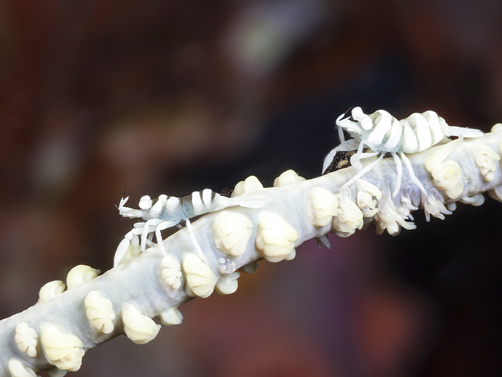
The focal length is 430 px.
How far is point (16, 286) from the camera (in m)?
0.057
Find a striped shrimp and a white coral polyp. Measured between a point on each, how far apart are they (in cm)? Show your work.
Striped shrimp: pixel (392, 139), depth ≈ 4.1 cm
White coral polyp: pixel (275, 237), depth ≈ 3.9 cm
Offset across the image ≈ 1.5 cm
Depth offset = 4.1 - 3.9 = 0.2 cm
Distance = √(offset across the image² + depth offset²) = √(1.5² + 0.2²) = 1.5 cm
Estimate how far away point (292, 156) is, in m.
0.052
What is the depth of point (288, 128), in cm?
5.2
